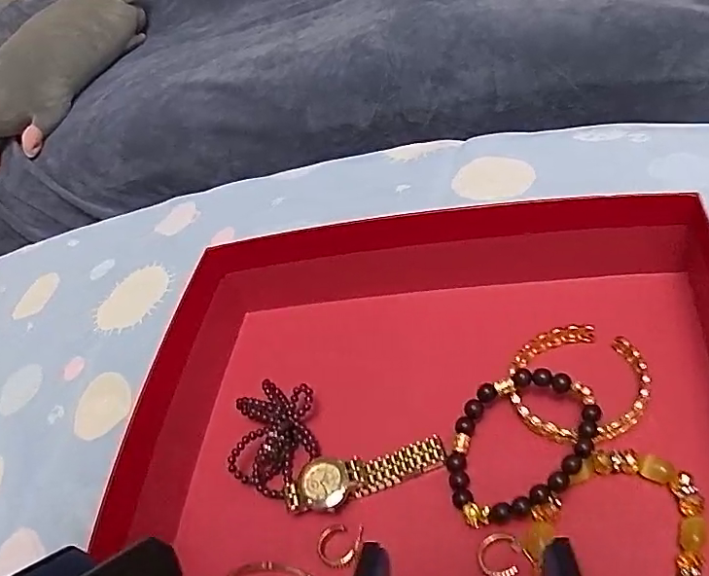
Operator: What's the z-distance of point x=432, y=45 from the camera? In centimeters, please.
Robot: The z-distance from the camera to point x=432, y=45 is 76.0 cm.
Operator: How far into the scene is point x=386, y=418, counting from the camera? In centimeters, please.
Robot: The range from the camera to point x=386, y=418 is 25.6 cm.
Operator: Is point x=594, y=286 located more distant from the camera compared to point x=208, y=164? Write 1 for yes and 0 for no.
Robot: 0
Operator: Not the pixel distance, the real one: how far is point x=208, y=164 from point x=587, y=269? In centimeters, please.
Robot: In the real scene, point x=208, y=164 and point x=587, y=269 are separated by 73.5 cm, point to point.
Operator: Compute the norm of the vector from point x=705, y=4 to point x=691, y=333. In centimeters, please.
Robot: A straight line from point x=705, y=4 to point x=691, y=333 would be 65.3 cm long.
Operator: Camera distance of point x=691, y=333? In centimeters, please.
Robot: In this image, the depth of point x=691, y=333 is roughly 23.5 cm.
